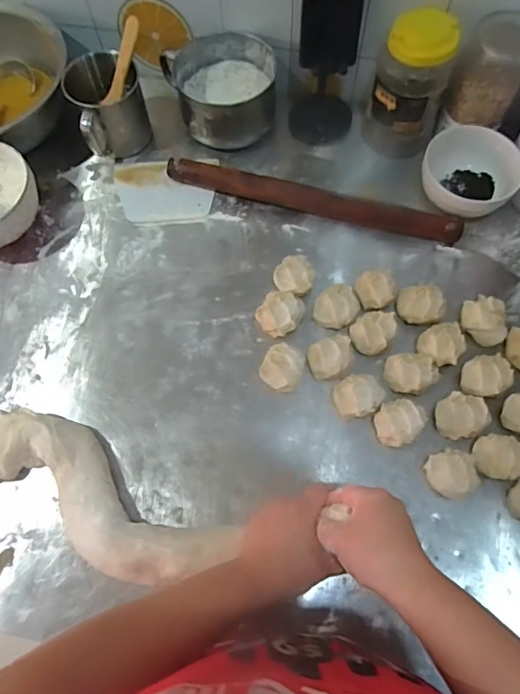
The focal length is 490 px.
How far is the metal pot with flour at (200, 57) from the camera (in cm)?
74.1
